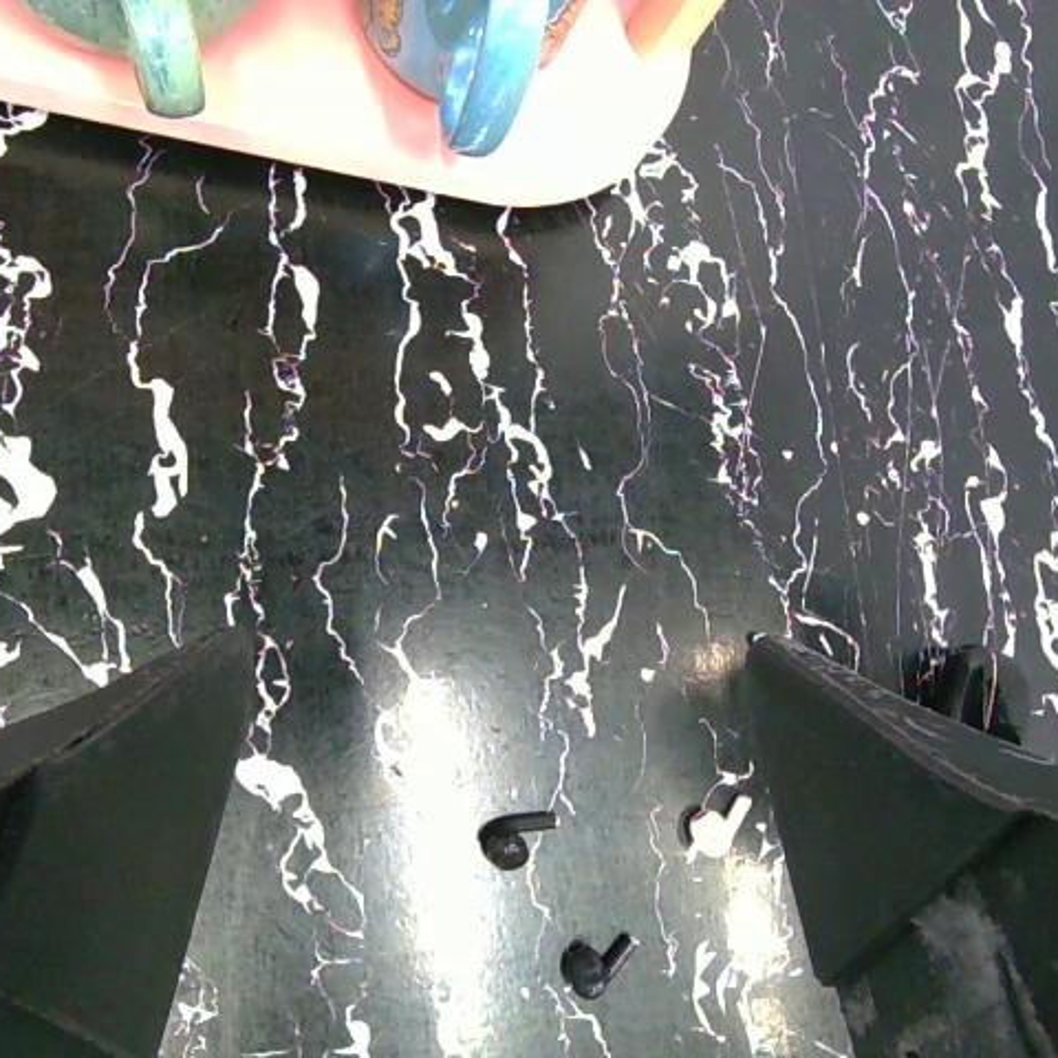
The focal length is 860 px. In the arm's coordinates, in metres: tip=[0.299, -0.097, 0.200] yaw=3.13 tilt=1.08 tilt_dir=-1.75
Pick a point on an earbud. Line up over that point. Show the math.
Earbud: at (501, 836)
Spot straight below the gripper: (356, 677)
Offset right in the image ≈ 0.057 m
Offset up in the image ≈ -0.059 m
Image right, in the arm's axes = (cos(yaw), sin(yaw)) = (cos(3.13), sin(3.13)) = (-1.000, 0.012)
Image up, in the arm's axes = (-sin(yaw), cos(yaw)) = (-0.012, -1.000)
Move = offset right × image right + offset up × image up = 0.057 × (-1.000, 0.012) + (-0.059) × (-0.012, -1.000) = (-0.056, 0.060) m
Goal = tip + move = (0.299, -0.097) + (-0.056, 0.060) = (0.243, -0.037) m
Distance to move = √((-0.056)² + 0.060²) = 0.082 m
Lined up before the move (within 0.02 m)? 0.082 ≥ 0.02, so no
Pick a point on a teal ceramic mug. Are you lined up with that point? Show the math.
Teal ceramic mug: at (159, 34)
Spot straight below the gripper: (356, 677)
Offset right in the image ≈ -0.078 m
Offset up in the image ≈ 0.179 m
Image right, in the arm's axes = (cos(yaw), sin(yaw)) = (cos(3.13), sin(3.13)) = (-1.000, 0.012)
Image up, in the arm's axes = (-sin(yaw), cos(yaw)) = (-0.012, -1.000)
Move = offset right × image right + offset up × image up = -0.078 × (-1.000, 0.012) + 0.179 × (-0.012, -1.000) = (0.076, -0.180) m
Goal = tip + move = (0.299, -0.097) + (0.076, -0.180) = (0.375, -0.277) m
Distance to move = √(0.076² + (-0.180)²) = 0.195 m
Lined up (within 0.02 m)? 0.195 ≥ 0.02, so no
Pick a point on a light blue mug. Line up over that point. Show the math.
Light blue mug: at (492, 67)
Spot straight below the gripper: (356, 677)
Offset right in the image ≈ 0.018 m
Offset up in the image ≈ 0.180 m
Image right, in the arm's axes = (cos(yaw), sin(yaw)) = (cos(3.13), sin(3.13)) = (-1.000, 0.012)
Image up, in the arm's axes = (-sin(yaw), cos(yaw)) = (-0.012, -1.000)
Move = offset right × image right + offset up × image up = 0.018 × (-1.000, 0.012) + 0.180 × (-0.012, -1.000) = (-0.020, -0.180) m
Goal = tip + move = (0.299, -0.097) + (-0.020, -0.180) = (0.279, -0.277) m
Distance to move = √((-0.020)² + (-0.180)²) = 0.181 m
Lined up before the move (within 0.02 m)? 0.181 ≥ 0.02, so no
